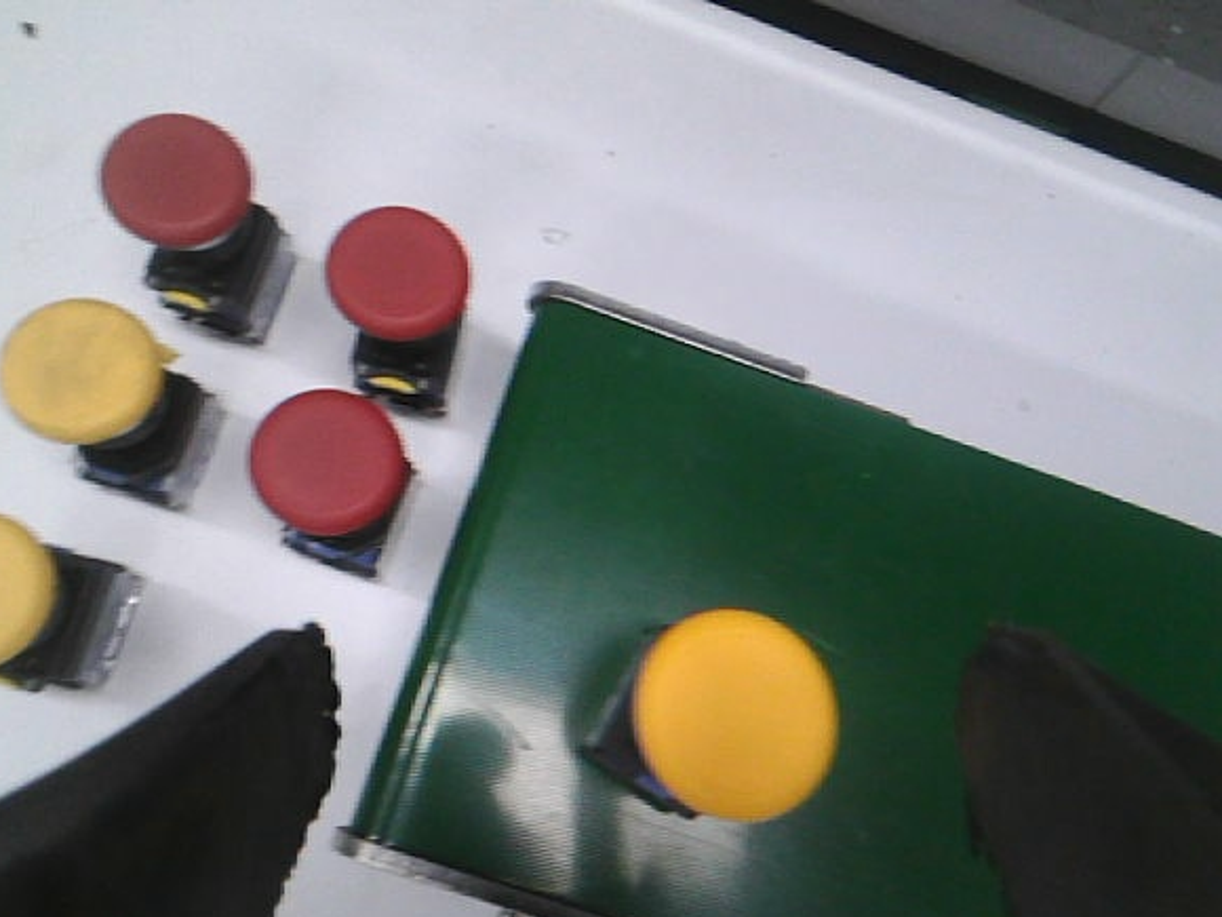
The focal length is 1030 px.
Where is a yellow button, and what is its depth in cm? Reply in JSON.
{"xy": [732, 696], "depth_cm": 19.7}
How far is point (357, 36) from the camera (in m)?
0.372
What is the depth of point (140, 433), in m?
0.278
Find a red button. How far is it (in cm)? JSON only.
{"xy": [175, 178], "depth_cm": 27.1}
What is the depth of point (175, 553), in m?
0.317
